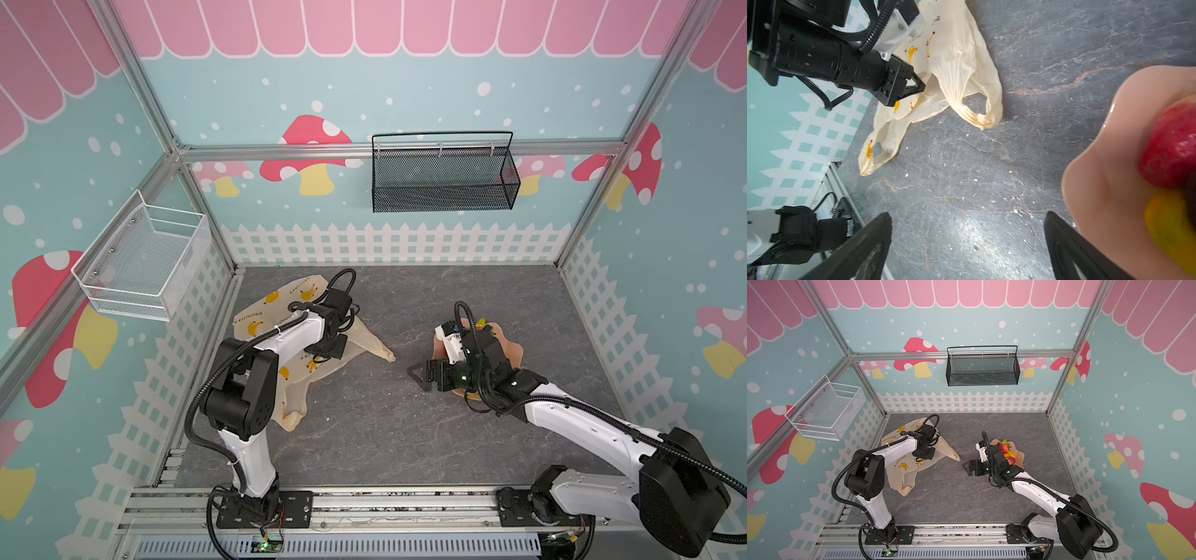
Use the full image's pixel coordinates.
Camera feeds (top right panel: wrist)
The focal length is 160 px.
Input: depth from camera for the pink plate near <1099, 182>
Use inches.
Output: About 5.6 inches.
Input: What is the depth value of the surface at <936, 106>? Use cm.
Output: Somewhere near 34.8 centimeters.
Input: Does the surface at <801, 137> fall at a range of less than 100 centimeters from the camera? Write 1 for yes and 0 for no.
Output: 1
